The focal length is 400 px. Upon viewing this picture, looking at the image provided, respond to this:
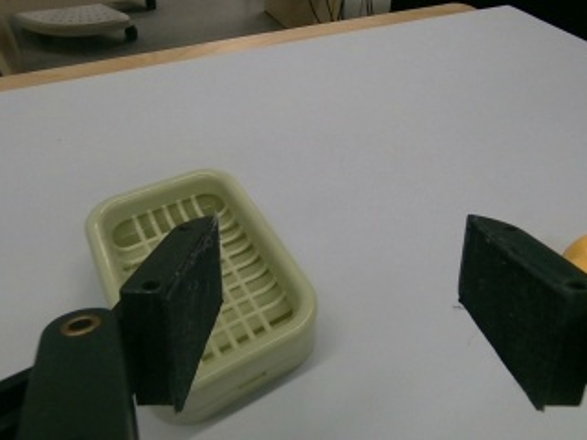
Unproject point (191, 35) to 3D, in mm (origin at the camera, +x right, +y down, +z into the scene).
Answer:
(-431, -783, 1690)

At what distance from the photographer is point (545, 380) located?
7.1 centimetres

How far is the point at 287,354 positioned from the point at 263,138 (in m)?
0.186

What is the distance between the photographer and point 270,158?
11.82 inches

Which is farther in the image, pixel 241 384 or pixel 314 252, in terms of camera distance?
pixel 314 252

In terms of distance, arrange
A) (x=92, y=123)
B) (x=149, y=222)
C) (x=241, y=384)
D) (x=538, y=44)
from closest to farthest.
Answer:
(x=241, y=384), (x=149, y=222), (x=92, y=123), (x=538, y=44)

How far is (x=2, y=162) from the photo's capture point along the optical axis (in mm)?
281

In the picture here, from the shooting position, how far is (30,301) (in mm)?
210

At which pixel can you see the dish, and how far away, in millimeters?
(296,305), 188 millimeters

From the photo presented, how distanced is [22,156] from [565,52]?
571 millimetres

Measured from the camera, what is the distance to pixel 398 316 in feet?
0.709

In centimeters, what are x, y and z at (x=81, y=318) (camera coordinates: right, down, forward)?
(-3.7, 1.7, 6.9)

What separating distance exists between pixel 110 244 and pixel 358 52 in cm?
33.9

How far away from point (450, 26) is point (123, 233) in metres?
0.473

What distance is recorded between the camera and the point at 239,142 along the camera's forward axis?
12.27 inches

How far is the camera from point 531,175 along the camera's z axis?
305mm

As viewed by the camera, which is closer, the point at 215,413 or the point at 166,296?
the point at 166,296

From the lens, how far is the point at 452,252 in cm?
24.9
